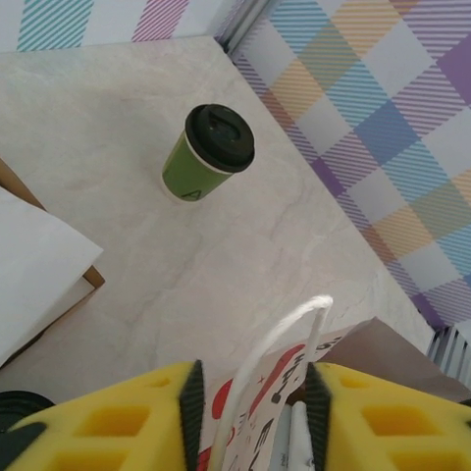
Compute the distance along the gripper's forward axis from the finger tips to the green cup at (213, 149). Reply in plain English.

In the gripper's forward direction, the gap from the tips to the green cup at (213, 149) measures 34.5 cm.

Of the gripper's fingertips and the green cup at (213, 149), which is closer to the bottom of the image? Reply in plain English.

The gripper's fingertips are closer to the bottom edge than the green cup at (213, 149).

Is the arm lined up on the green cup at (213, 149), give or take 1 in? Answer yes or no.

No.

